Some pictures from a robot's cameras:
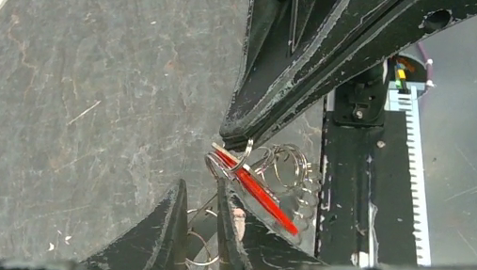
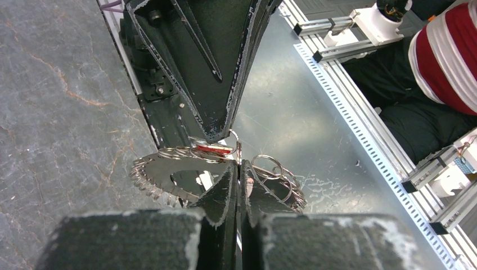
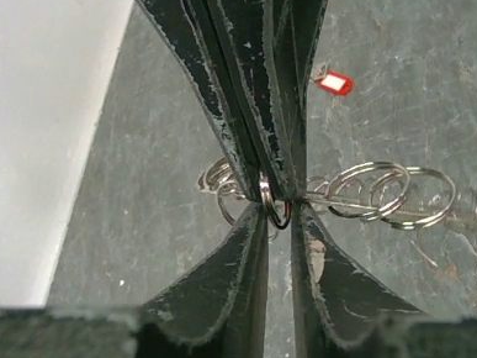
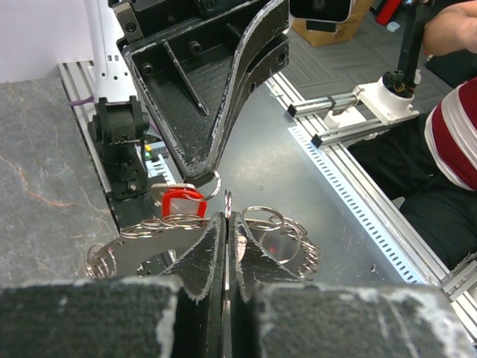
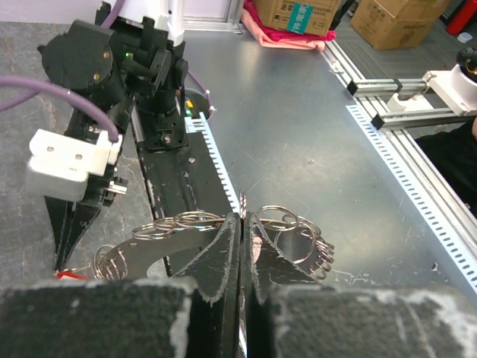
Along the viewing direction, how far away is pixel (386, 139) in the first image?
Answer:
Its depth is about 58.8 cm.
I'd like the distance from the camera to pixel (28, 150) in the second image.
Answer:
Roughly 40.5 cm.
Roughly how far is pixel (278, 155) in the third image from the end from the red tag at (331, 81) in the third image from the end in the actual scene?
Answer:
Roughly 49.5 cm.
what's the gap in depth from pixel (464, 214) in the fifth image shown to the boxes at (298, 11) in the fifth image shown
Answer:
The boxes at (298, 11) in the fifth image shown is 13.2 cm farther back.
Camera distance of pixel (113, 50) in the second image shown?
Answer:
53.8 cm or so.
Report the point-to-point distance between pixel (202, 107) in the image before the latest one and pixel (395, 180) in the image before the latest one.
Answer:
90.5 cm or so.
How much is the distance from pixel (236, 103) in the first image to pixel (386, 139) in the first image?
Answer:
The distance is about 48.3 cm.
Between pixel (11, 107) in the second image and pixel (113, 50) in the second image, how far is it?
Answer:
approx 21.8 cm
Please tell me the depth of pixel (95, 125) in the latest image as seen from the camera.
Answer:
That's 32.8 cm.
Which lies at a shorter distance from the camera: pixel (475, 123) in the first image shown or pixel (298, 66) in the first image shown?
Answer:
Pixel (298, 66) in the first image shown is closer to the camera.
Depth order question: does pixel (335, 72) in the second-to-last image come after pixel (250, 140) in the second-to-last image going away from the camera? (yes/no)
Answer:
Yes.
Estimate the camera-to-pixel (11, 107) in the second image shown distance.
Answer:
The depth is 42.6 cm.
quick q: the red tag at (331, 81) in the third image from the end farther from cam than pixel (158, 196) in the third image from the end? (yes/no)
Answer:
No.
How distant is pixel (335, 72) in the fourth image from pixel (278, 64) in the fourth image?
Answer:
It's about 270.5 cm.
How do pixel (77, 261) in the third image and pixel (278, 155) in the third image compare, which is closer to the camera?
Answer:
Pixel (278, 155) in the third image is closer to the camera.
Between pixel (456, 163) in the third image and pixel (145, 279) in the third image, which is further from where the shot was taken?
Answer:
Pixel (145, 279) in the third image, by depth.
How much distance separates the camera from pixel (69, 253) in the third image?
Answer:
Close to 78.6 cm.
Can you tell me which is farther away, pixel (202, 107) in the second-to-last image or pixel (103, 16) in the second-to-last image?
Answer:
Pixel (103, 16) in the second-to-last image is the more distant one.
